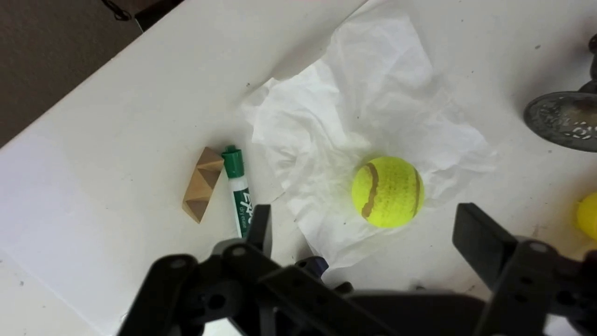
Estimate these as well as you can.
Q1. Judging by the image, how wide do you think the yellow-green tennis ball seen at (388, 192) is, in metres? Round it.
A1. 0.06 m.

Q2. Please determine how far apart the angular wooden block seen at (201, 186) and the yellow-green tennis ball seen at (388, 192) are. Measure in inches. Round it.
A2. 6 in.

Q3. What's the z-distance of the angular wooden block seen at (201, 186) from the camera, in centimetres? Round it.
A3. 29 cm.

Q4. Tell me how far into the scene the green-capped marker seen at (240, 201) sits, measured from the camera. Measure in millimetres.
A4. 305 mm.

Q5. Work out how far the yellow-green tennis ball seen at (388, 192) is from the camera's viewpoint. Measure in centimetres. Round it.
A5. 28 cm.

